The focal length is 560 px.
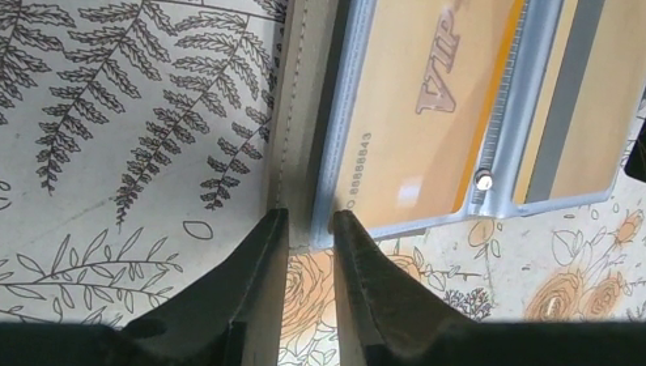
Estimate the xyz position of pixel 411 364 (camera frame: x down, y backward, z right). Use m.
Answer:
(0.014, -0.044, 0.007)

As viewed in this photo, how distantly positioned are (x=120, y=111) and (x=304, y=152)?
1.86 inches

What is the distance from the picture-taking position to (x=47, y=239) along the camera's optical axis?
124 millimetres

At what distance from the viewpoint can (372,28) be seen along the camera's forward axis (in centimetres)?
13.0

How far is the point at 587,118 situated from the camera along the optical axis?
19.2 cm

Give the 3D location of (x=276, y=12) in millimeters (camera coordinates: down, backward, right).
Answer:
(-40, -131, -11)

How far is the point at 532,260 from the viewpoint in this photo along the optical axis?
231 millimetres

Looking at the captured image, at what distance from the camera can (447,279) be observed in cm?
20.6

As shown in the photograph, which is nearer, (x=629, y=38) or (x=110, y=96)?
(x=110, y=96)

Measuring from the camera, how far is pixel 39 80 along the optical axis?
0.363 feet

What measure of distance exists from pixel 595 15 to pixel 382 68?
82mm

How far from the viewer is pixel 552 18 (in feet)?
0.533

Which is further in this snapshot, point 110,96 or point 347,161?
point 347,161

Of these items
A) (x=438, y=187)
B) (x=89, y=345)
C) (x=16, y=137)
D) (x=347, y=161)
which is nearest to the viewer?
(x=89, y=345)

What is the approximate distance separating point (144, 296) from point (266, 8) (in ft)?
0.253

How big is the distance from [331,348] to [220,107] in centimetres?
9.4

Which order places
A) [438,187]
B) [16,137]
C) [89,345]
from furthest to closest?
1. [438,187]
2. [16,137]
3. [89,345]

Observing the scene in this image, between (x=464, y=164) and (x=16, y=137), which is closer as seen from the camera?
(x=16, y=137)

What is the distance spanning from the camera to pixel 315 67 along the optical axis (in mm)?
138

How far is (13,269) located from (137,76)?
5.0 cm

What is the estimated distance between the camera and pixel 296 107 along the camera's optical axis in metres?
0.141

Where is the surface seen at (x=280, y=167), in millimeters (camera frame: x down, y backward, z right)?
(-4, -147, -11)
